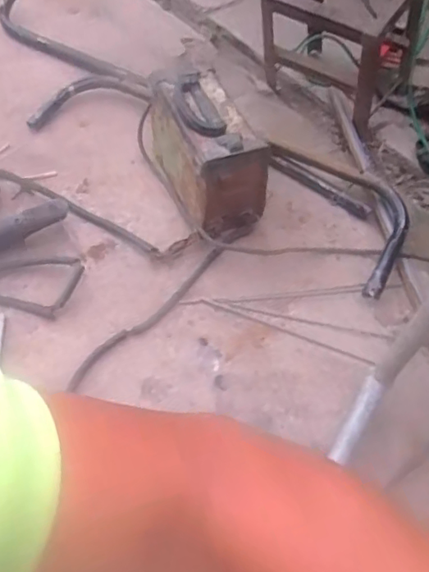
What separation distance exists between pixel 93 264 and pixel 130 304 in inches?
4.30

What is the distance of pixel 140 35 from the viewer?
1.602 metres

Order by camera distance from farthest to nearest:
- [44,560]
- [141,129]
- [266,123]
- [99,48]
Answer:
[99,48]
[266,123]
[141,129]
[44,560]

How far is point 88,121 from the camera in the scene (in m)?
1.328

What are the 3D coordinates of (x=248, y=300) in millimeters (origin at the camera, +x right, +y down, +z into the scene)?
(59, 26, 1046)

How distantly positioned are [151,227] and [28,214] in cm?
23.3

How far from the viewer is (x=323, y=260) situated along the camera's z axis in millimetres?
1114

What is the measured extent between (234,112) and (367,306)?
424 mm

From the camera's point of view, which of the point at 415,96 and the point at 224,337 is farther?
the point at 415,96

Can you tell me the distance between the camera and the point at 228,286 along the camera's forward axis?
1.057m

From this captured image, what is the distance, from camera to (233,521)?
0.770 feet

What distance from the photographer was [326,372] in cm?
98.4

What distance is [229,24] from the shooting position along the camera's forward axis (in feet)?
5.837

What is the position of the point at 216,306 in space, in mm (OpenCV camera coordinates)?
(4, 36, 1035)

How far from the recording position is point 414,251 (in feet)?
3.722

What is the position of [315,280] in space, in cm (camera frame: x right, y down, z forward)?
(18.5, -1.1, 108.2)

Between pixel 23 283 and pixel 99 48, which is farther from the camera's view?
pixel 99 48

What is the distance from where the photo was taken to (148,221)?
115.0cm

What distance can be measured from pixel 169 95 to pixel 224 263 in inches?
13.17

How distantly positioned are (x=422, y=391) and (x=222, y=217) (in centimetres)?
46.6

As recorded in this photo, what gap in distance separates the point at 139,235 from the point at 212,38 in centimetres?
80.4

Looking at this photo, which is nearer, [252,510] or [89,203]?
[252,510]

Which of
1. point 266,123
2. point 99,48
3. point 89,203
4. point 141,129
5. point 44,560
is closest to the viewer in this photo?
point 44,560
